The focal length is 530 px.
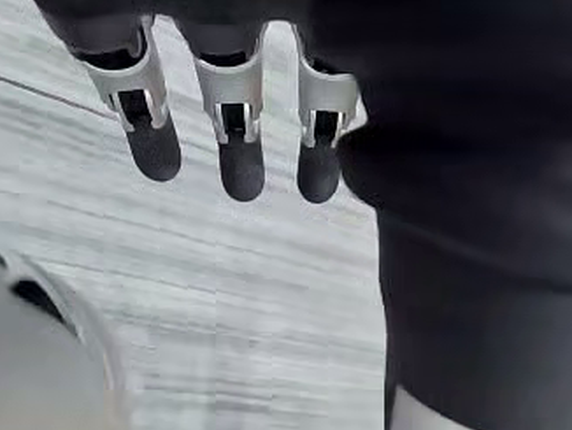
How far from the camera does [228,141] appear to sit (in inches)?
7.28

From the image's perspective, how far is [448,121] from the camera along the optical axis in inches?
2.53

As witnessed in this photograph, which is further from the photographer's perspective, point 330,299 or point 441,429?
point 330,299

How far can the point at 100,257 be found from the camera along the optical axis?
659mm

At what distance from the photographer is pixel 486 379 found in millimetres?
71

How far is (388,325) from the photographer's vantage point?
0.281ft

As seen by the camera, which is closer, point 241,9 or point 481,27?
point 481,27

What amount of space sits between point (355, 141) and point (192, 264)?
2.169 ft

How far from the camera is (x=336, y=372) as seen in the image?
814mm

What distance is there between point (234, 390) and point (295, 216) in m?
0.273

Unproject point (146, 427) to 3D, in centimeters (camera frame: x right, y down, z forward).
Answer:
(-17.1, 26.0, 64.8)

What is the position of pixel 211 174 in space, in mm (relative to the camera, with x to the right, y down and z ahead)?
(-103, -54, 760)

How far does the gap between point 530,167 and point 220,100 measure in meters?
0.116

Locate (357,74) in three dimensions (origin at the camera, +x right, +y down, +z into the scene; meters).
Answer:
(0.009, -0.018, 0.072)

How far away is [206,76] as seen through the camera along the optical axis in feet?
0.511

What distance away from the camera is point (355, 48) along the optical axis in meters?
0.068

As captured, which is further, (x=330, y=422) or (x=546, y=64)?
(x=330, y=422)

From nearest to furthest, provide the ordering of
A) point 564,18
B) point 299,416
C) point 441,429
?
point 564,18
point 441,429
point 299,416

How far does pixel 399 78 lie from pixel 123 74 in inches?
3.64

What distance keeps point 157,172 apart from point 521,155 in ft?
0.514

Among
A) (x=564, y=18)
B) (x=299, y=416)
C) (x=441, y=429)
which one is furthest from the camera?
(x=299, y=416)

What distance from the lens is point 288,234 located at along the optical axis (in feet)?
2.668
